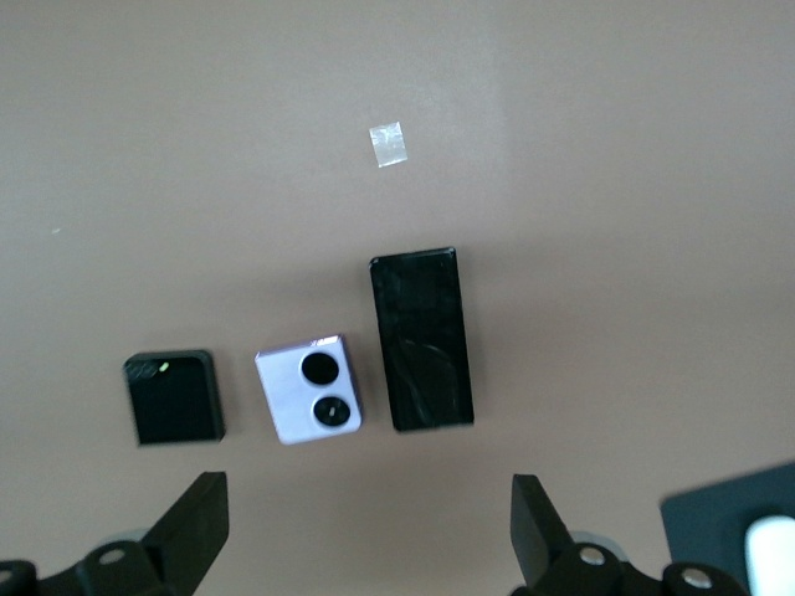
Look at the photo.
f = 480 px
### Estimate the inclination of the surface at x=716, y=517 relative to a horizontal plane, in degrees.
1°

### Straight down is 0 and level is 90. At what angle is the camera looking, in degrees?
12°

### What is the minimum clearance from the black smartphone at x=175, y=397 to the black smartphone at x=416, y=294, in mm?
146 millimetres

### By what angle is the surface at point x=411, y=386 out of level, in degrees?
3°

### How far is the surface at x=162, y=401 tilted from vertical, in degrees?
89°

